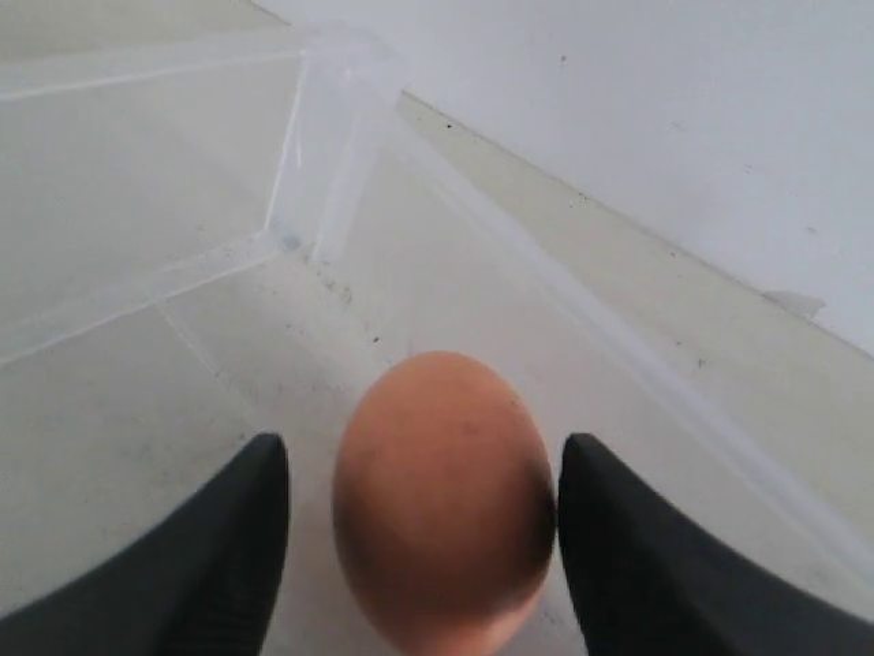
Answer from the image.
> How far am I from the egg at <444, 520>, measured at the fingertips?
1.0 cm
